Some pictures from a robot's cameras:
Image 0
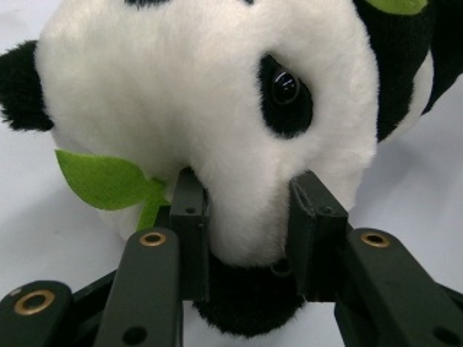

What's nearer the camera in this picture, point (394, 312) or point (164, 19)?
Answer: The nearer one is point (394, 312).
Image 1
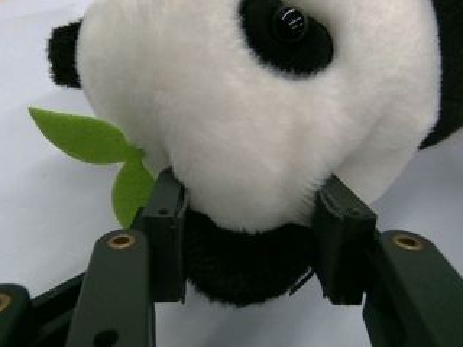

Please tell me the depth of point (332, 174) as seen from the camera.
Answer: The depth is 109 millimeters.
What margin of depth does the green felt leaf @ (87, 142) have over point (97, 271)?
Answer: 52 millimeters.
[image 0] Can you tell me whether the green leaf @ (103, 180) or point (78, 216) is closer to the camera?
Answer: The closer one is the green leaf @ (103, 180).
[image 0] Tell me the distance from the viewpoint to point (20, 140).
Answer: I'd say 171 millimeters.
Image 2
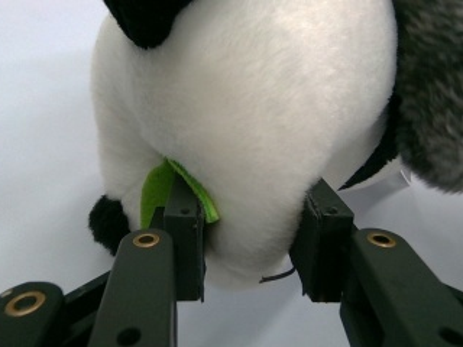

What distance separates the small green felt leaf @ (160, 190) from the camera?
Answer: It's about 102 millimeters away.
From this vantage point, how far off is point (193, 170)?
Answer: The depth is 85 millimeters.
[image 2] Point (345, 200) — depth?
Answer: I'd estimate 242 millimeters.
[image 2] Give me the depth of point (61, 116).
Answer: Maybe 196 millimeters.
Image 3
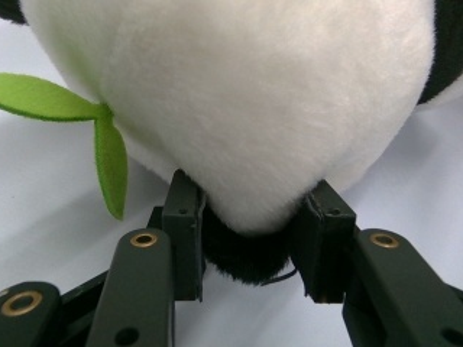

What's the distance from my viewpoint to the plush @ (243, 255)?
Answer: Maybe 95 millimeters.
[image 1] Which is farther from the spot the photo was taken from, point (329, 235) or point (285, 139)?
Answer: Probably point (285, 139).
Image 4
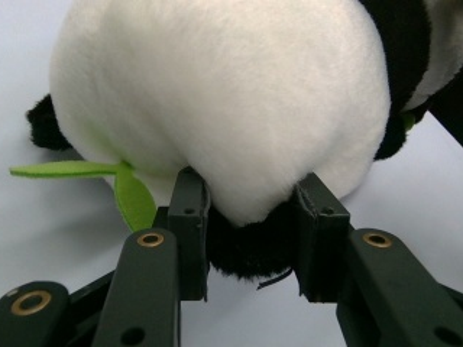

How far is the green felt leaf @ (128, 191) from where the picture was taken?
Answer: It's roughly 112 millimeters from the lens.
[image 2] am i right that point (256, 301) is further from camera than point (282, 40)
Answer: Yes
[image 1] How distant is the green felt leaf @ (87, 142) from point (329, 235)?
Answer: Straight line: 86 millimeters.
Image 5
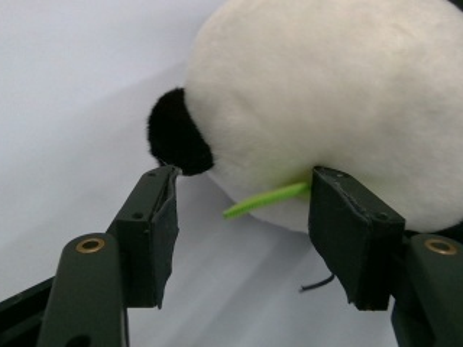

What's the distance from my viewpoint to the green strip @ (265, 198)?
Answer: It's roughly 122 millimeters from the lens.
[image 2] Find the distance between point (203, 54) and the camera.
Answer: The depth is 87 millimeters.
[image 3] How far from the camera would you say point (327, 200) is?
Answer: Around 82 millimeters.
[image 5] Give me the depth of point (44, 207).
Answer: Roughly 150 millimeters from the viewpoint.
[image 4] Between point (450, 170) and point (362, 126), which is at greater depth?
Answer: I think point (450, 170).
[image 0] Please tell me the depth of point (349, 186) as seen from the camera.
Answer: I'd say 105 millimeters.
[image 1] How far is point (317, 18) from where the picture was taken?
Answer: Looks like 98 millimeters.
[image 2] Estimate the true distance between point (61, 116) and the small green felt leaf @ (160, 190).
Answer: They're about 135 millimeters apart.
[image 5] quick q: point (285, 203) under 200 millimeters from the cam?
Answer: Yes
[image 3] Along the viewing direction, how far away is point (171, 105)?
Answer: Approximately 79 millimeters.
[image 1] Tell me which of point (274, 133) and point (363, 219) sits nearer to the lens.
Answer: The closer one is point (363, 219).
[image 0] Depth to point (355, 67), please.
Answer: Depth: 88 millimeters.
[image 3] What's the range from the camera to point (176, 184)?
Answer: The depth is 90 millimeters.
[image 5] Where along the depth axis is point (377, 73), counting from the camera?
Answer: That's 107 millimeters.
